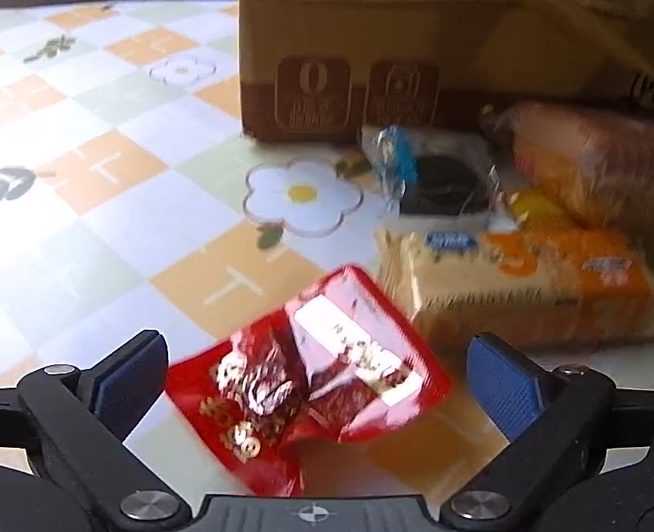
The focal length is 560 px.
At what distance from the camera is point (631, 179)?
201 millimetres

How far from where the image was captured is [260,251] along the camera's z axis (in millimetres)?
238

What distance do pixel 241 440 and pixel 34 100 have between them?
28.1 centimetres

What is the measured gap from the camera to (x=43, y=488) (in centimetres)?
6.2

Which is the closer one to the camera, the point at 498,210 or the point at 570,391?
the point at 570,391

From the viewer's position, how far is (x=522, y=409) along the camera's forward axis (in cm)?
10.9

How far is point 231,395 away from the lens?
15.0cm

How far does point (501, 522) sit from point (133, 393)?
0.273ft

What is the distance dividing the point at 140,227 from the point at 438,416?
151 mm

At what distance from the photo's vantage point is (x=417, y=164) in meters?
0.246

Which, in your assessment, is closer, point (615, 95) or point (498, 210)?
point (498, 210)

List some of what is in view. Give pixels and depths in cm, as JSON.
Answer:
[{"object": "orange cracker pack", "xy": [524, 286], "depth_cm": 19.3}, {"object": "dark cookie packet", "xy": [435, 176], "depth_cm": 24.2}, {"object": "red foil snack packet", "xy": [308, 378], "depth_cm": 14.8}]

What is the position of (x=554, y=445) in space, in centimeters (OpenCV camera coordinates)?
(3.4, 2.8, 7.6)

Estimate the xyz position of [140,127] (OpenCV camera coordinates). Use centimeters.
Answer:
(-10.6, -7.7, 29.7)

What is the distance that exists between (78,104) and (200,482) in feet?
0.822

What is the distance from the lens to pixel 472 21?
0.241 metres

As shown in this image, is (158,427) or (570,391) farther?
(158,427)

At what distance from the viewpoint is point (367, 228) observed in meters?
0.253
